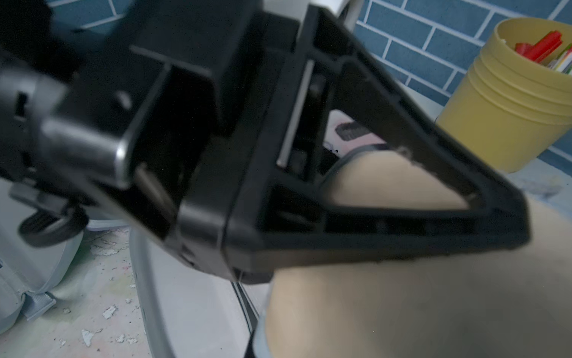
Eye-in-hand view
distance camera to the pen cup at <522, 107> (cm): 28.3
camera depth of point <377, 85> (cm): 7.5
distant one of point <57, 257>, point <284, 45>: point <57, 257>
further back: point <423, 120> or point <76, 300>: point <76, 300>
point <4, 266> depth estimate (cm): 23.0
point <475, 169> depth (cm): 8.1
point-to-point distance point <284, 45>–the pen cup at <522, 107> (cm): 31.6
